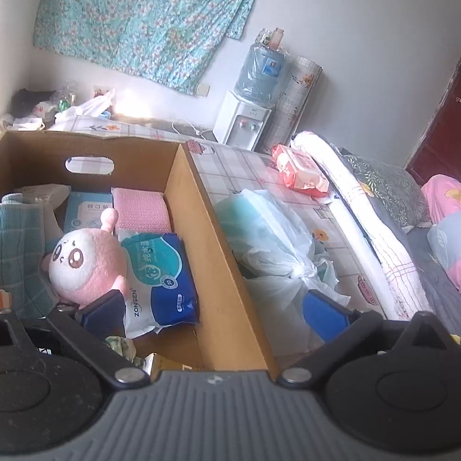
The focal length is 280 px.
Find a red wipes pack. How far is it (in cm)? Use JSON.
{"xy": [300, 170], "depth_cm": 67.2}
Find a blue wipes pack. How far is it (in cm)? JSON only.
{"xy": [159, 275], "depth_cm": 29.1}
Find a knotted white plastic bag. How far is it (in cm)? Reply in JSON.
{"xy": [271, 244], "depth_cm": 35.0}
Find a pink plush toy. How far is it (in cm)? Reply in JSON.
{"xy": [85, 259], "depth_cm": 21.8}
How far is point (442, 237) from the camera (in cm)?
59.5
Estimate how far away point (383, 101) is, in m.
2.041
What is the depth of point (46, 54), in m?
1.445
